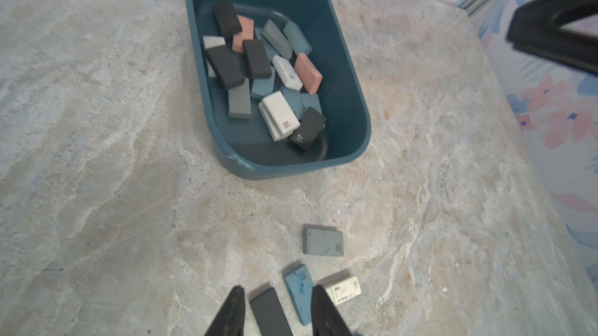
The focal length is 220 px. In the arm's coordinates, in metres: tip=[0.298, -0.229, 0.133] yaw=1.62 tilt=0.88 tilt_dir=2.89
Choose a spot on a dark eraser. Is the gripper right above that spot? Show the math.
Dark eraser: pixel (276, 332)
Where the gripper would land: (234, 273)
Error right in the picture ≈ 0.039 m
Error up in the picture ≈ -0.046 m
Picture right, in the arm's axes = (cos(yaw), sin(yaw)) = (cos(1.62), sin(1.62)) = (-0.049, 0.999)
Picture up, in the arm's axes = (-sin(yaw), cos(yaw)) = (-0.999, -0.049)
Move = error right × picture right + error up × picture up = 0.039 × (-0.049, 0.999) + (-0.046) × (-0.999, -0.049) = (0.044, 0.041) m
New position = tip + move = (0.298, -0.229) + (0.044, 0.041) = (0.342, -0.188) m
Length of the move = √(0.044² + 0.041²) = 0.060 m
Lined up (within 0.02 m)? 0.060 ≥ 0.02, so no
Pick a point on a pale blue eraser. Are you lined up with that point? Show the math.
Pale blue eraser: pixel (298, 281)
Where the gripper would land: (234, 273)
Error right in the picture ≈ 0.061 m
Error up in the picture ≈ -0.008 m
Picture right, in the arm's axes = (cos(yaw), sin(yaw)) = (cos(1.62), sin(1.62)) = (-0.049, 0.999)
Picture up, in the arm's axes = (-sin(yaw), cos(yaw)) = (-0.999, -0.049)
Move = error right × picture right + error up × picture up = 0.061 × (-0.049, 0.999) + (-0.008) × (-0.999, -0.049) = (0.005, 0.061) m
New position = tip + move = (0.298, -0.229) + (0.005, 0.061) = (0.303, -0.168) m
Length of the move = √(0.005² + 0.061²) = 0.061 m
Lined up (within 0.02 m)? 0.061 ≥ 0.02, so no
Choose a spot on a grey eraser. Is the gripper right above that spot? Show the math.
Grey eraser: pixel (321, 241)
Where the gripper would land: (234, 273)
Error right in the picture ≈ 0.088 m
Error up in the picture ≈ 0.027 m
Picture right, in the arm's axes = (cos(yaw), sin(yaw)) = (cos(1.62), sin(1.62)) = (-0.049, 0.999)
Picture up, in the arm's axes = (-sin(yaw), cos(yaw)) = (-0.999, -0.049)
Move = error right × picture right + error up × picture up = 0.088 × (-0.049, 0.999) + 0.027 × (-0.999, -0.049) = (-0.031, 0.087) m
New position = tip + move = (0.298, -0.229) + (-0.031, 0.087) = (0.267, -0.142) m
Length of the move = √((-0.031)² + 0.087²) = 0.092 m
Lined up (within 0.02 m)? 0.092 ≥ 0.02, so no
